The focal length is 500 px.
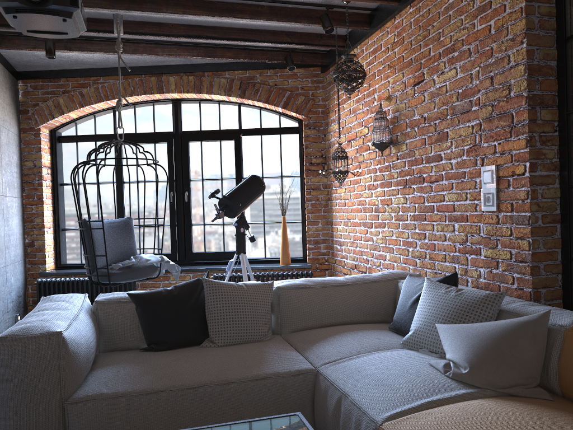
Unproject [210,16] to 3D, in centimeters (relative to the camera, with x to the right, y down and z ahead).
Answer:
(-58, -153, 378)

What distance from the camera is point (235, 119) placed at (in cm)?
4318

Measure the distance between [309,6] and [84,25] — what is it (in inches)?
71.8

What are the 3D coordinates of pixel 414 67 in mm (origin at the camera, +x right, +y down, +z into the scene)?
(921, -1081, 3559)

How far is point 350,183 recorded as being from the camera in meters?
4.76

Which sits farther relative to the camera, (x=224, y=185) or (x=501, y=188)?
(x=224, y=185)

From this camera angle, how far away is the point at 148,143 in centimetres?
569

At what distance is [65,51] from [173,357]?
3.27 metres

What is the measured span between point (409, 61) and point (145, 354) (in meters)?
2.68

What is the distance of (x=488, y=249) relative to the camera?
9.39ft

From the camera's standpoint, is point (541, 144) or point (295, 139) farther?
point (295, 139)

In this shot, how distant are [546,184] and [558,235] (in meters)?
0.28

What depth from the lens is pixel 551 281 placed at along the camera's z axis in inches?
101

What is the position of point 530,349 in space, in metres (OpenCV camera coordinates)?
(0.95, 0.51, 1.93)

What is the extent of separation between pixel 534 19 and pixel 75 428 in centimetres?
289

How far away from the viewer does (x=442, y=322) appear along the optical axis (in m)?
2.35

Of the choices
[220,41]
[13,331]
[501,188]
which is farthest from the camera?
[220,41]

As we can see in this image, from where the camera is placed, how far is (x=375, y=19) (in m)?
4.03

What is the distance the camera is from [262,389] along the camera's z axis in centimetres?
227

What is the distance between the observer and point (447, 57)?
10.5ft

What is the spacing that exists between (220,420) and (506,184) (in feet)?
6.26

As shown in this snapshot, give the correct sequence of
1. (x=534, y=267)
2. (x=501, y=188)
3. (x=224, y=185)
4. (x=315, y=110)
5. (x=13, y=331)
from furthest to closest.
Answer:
(x=224, y=185), (x=315, y=110), (x=501, y=188), (x=534, y=267), (x=13, y=331)

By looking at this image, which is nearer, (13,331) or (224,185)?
(13,331)
